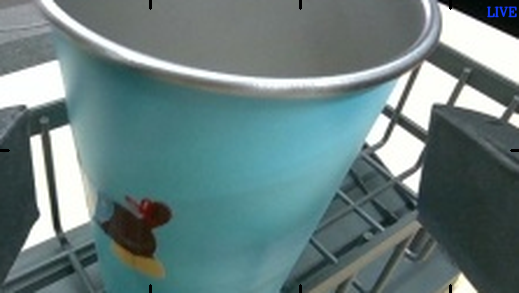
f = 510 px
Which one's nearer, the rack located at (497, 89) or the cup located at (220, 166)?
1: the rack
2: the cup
2
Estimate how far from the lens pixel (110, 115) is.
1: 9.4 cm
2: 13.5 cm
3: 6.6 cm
1
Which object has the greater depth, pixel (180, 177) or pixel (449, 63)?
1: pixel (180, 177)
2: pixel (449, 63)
2
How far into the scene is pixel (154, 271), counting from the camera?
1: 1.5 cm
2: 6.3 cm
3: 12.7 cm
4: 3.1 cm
3
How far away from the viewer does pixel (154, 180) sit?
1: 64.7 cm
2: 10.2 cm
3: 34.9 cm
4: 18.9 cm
2
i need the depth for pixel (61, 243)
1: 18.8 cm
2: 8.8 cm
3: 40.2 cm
1
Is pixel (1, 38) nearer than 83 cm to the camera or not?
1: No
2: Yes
1
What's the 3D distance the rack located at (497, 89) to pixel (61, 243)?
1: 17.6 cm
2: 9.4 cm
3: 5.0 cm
1
